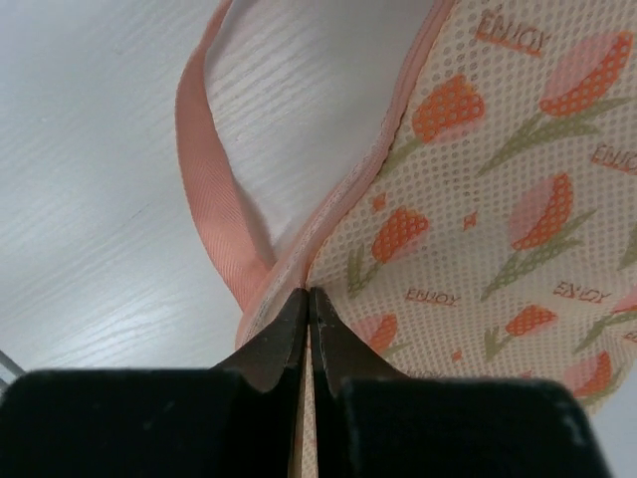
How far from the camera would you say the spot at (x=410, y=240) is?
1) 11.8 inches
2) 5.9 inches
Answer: 2
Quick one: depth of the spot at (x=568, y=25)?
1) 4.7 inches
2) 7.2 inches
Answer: 1
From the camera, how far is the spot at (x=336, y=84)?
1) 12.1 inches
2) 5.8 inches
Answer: 2
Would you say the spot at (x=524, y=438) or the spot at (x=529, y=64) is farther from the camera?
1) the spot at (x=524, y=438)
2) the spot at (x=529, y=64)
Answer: 2
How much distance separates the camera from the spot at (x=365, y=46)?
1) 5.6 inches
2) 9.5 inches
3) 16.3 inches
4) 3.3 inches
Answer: 1
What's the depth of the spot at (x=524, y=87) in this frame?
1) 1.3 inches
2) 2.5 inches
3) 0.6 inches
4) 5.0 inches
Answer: 4
